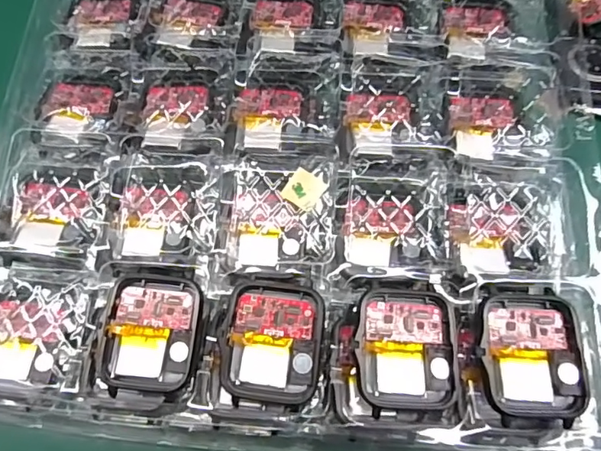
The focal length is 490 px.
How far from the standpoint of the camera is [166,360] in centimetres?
19.3

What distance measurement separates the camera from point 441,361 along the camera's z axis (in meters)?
0.190

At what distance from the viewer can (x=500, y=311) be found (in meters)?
0.193

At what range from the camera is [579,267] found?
0.209 m

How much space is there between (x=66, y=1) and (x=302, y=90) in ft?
0.451

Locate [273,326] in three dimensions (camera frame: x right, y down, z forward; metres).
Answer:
(-0.011, 0.039, 0.194)

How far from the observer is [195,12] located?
25.2 centimetres

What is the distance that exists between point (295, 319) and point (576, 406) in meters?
0.107

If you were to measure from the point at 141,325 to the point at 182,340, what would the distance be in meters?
0.018

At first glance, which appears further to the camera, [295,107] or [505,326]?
[295,107]

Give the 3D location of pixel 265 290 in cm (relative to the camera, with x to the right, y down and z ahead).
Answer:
(-1.4, 2.6, 19.8)

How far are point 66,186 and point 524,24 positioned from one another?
0.757 feet

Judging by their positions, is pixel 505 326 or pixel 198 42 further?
pixel 198 42

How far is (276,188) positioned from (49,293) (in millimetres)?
104

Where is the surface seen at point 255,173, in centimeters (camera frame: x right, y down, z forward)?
(-2.0, -2.3, 21.7)

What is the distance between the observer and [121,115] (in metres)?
0.229

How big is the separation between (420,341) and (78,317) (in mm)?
139

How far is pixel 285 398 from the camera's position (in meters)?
0.189

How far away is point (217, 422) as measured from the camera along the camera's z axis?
0.195 m

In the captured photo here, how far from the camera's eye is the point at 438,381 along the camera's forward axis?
0.188 m
